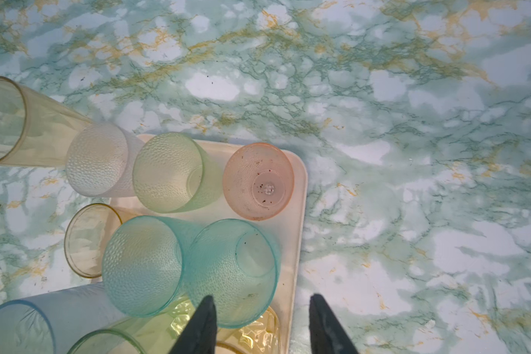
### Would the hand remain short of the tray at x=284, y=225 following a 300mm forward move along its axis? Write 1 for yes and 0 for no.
0

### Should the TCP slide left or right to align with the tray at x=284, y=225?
right

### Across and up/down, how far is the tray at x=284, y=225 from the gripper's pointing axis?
right 33mm, down 117mm

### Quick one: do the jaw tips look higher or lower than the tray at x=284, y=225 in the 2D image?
lower

